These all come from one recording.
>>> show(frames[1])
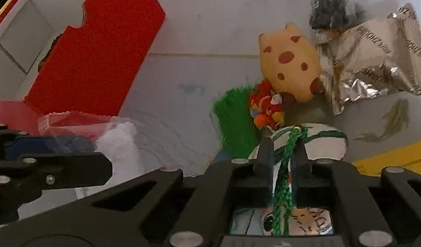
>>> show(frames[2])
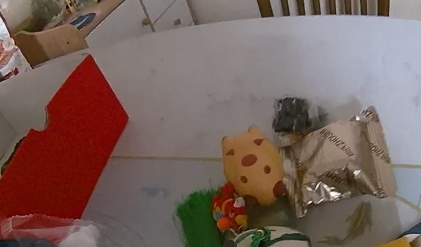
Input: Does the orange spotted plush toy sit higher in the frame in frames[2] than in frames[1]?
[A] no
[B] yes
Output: [A]
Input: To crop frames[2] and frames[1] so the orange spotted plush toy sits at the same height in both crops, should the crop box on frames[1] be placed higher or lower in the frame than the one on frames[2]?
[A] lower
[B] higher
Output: [B]
